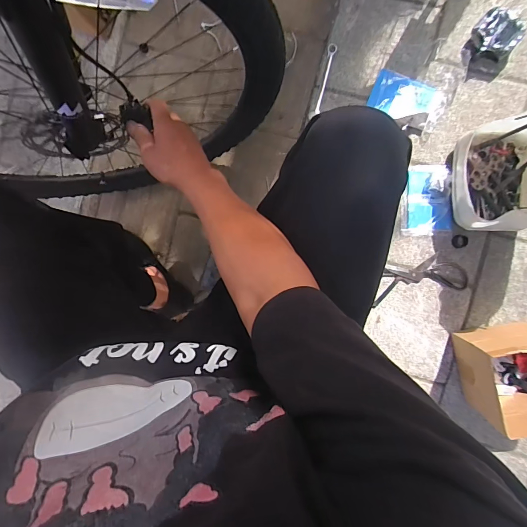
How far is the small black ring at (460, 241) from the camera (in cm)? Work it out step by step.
Edges: (451, 241), (468, 241)
Real size ≈ 4.3 cm
Size in pixels = 468 − 451 = 17 px
Focal length ≈ 350 px
Distance from the camera = focal length × real size / size in pixels = 350 × 4.3 / 17 = 88.5 cm
